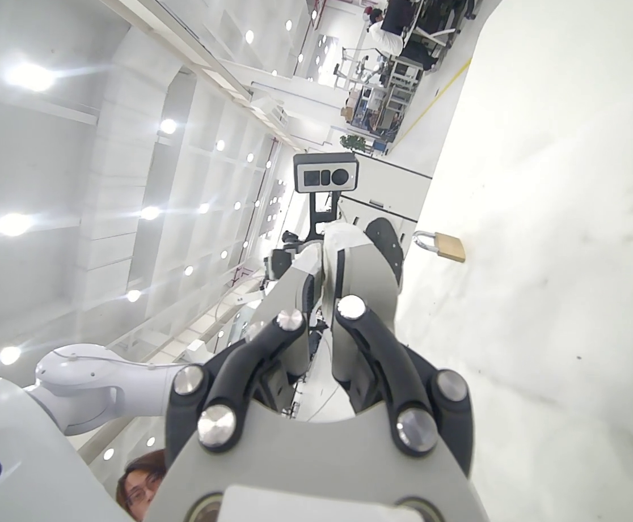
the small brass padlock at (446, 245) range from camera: 0.343 m
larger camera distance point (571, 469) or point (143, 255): point (143, 255)
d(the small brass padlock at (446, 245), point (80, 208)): 3.865 m
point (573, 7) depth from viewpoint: 0.232 m
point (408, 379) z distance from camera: 0.069 m
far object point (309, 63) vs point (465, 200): point (309, 63)
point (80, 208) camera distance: 2.868 m
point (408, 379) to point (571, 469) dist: 0.162 m
